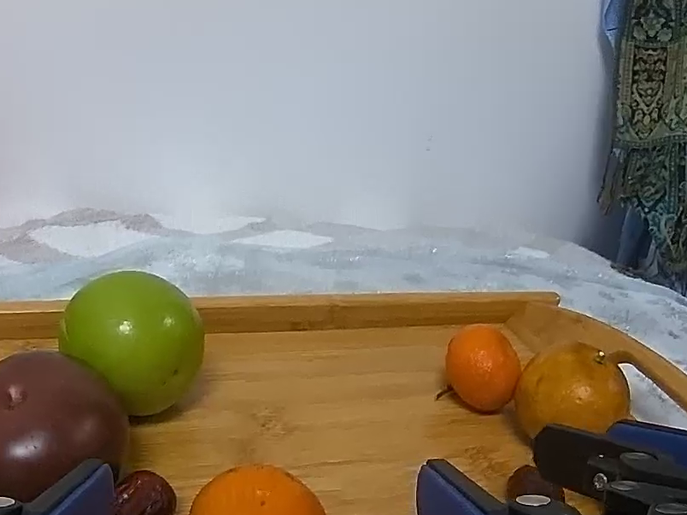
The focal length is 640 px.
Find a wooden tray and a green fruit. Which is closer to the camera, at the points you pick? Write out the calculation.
Wooden tray: at (359, 409), depth: about 28.4 cm
Green fruit: at (134, 342), depth: about 23.8 cm
Compare the depths: 23.8 < 28.4
Closer to the camera: green fruit
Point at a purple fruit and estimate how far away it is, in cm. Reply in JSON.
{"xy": [34, 426], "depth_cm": 19.1}
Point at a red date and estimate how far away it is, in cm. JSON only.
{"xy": [141, 512], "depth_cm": 19.5}
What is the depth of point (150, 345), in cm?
24.0
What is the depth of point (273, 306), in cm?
33.5
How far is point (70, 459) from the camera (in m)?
0.192
